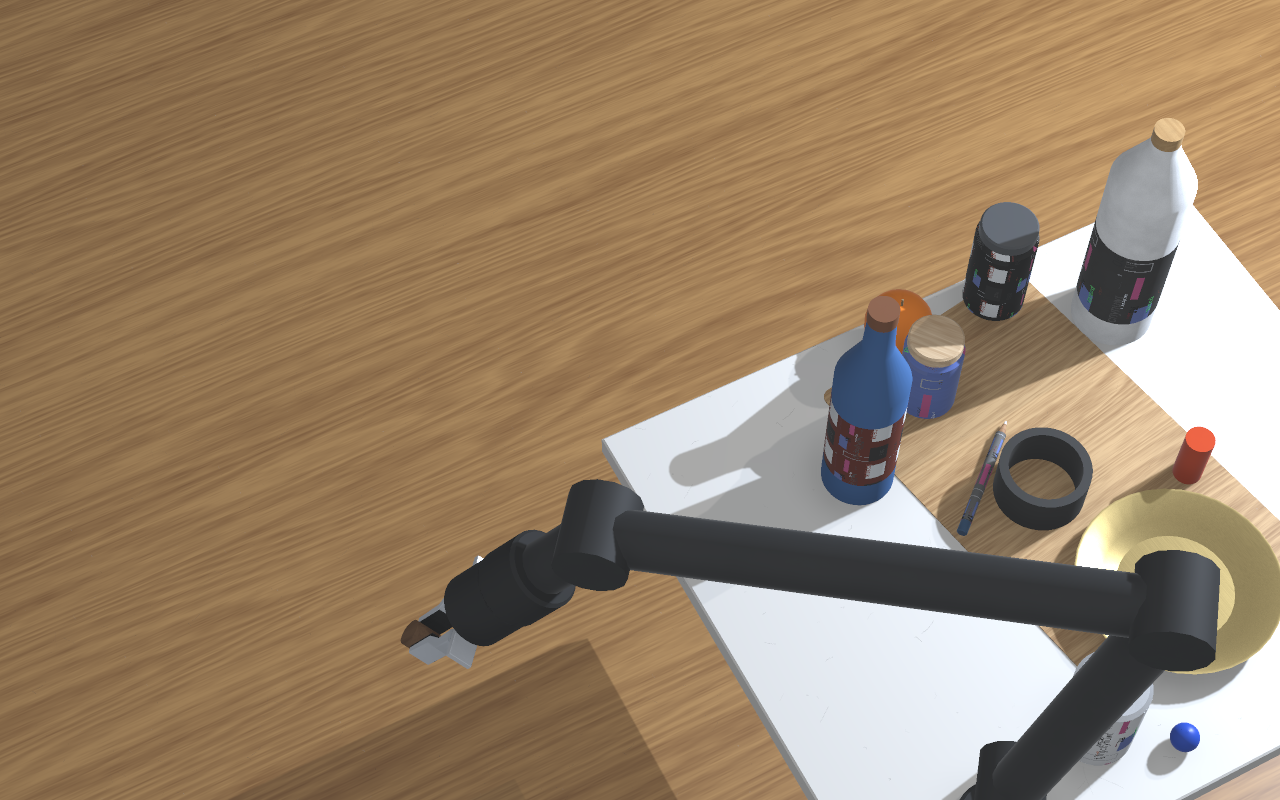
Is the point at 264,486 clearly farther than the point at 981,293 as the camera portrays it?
Yes

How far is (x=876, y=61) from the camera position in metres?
3.516

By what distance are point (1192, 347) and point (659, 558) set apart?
86.0 cm

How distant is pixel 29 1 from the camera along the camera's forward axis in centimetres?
359.1

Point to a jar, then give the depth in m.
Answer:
(934, 364), 2.183 m

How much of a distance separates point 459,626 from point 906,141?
179.9 cm

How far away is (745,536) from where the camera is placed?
1697mm

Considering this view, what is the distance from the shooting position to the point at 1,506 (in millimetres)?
3073

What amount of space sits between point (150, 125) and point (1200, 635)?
2.313m

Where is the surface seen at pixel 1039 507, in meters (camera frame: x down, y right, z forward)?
(0.108, 0.403, 2.163)

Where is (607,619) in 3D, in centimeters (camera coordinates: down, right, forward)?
(30.4, -4.5, 297.4)

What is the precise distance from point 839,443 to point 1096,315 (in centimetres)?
35.5

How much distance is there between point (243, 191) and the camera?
337.6 cm

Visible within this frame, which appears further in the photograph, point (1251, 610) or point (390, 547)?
point (390, 547)

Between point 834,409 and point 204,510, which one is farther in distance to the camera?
point 204,510

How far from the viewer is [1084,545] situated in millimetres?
2167

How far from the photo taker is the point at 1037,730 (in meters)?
1.812

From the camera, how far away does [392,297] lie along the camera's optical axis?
10.716 feet
